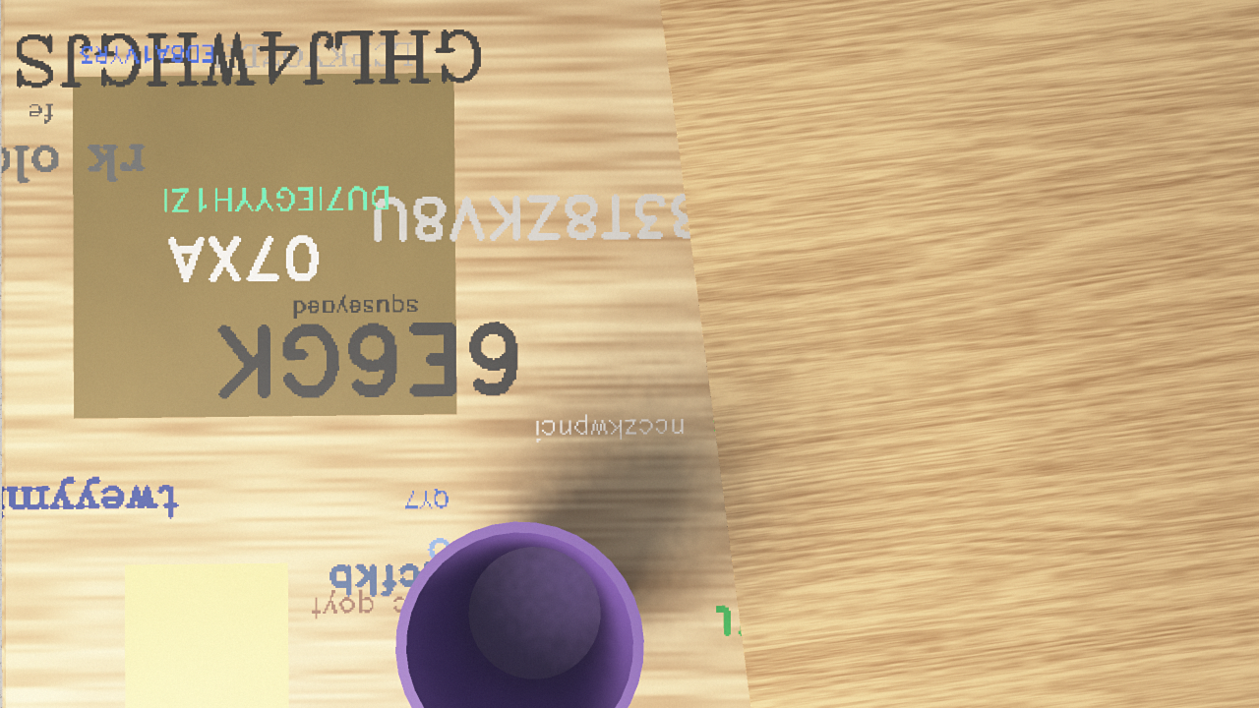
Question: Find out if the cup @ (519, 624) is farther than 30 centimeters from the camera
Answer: yes

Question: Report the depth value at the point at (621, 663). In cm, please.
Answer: ~49.5 centimeters

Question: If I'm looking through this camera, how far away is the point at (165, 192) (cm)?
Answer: ~56.0 centimeters

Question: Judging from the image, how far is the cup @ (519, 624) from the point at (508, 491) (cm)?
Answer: ~4.3 centimeters

